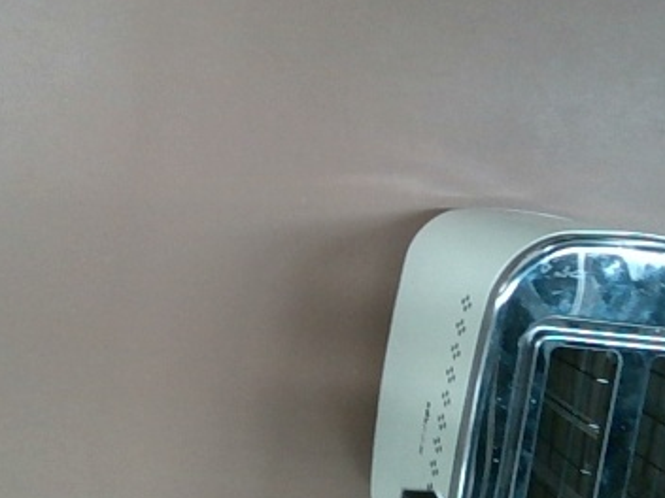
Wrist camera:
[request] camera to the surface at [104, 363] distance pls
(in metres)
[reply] About 0.51 metres
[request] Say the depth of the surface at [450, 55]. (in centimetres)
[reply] About 52 centimetres
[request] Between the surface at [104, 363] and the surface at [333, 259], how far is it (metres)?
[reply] About 0.18 metres
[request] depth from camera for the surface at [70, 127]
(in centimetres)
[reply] About 48 centimetres
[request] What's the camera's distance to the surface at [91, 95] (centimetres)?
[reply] About 48 centimetres
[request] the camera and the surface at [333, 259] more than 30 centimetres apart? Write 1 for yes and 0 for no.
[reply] 1
